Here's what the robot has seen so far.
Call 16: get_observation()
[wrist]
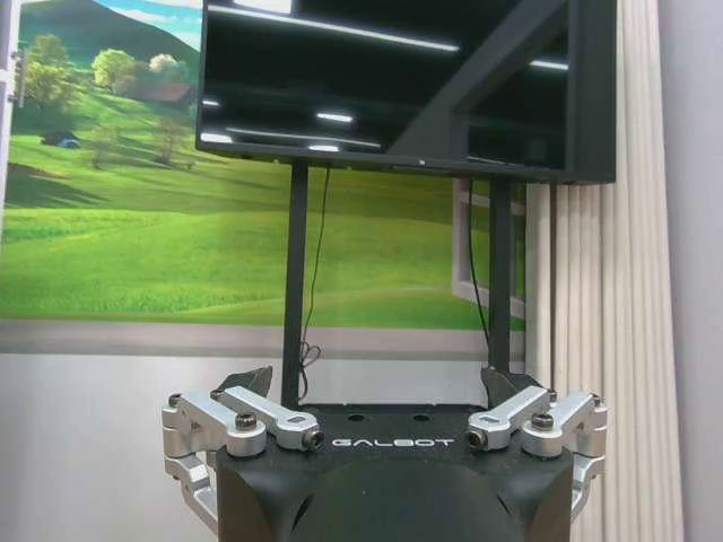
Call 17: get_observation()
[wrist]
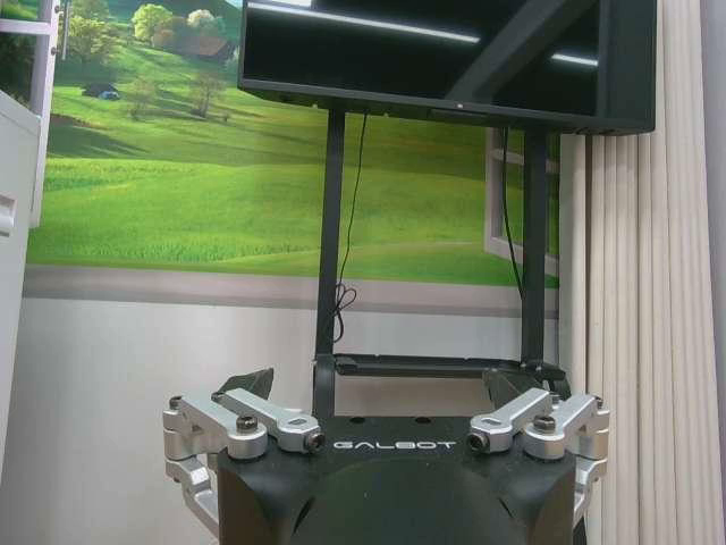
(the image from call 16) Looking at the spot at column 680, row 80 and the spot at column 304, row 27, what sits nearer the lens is the spot at column 304, row 27.
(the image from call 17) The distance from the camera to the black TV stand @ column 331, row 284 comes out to 1.024m.
